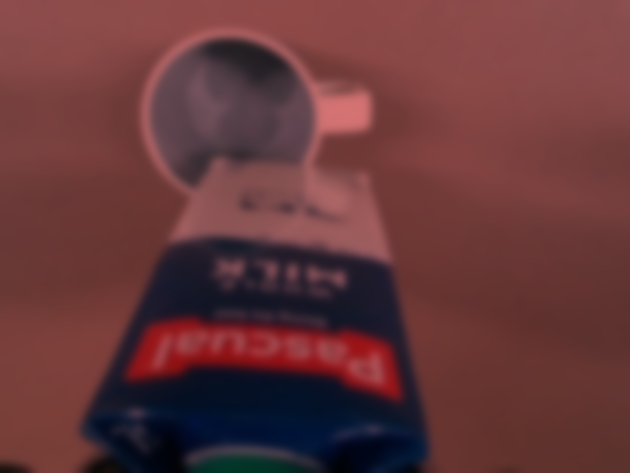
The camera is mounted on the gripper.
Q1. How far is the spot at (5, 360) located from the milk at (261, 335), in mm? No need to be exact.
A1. Around 373 mm.

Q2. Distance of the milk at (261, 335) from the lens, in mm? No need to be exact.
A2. Around 123 mm.

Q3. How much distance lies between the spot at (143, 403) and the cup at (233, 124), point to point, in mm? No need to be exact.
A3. Around 283 mm.

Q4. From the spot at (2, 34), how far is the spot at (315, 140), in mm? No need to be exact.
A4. Around 217 mm.

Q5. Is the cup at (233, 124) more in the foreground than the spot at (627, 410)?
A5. Yep.

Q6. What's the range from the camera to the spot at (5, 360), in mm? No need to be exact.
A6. Around 425 mm.

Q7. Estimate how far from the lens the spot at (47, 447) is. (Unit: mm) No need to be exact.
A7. Around 449 mm.

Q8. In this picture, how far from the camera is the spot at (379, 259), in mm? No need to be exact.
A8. Around 166 mm.

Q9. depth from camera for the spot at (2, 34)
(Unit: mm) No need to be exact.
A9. Around 351 mm.

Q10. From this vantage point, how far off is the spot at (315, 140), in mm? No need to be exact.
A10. Around 274 mm.

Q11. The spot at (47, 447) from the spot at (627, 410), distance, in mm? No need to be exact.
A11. Around 427 mm.

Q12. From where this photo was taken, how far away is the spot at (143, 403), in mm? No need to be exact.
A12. Around 104 mm.

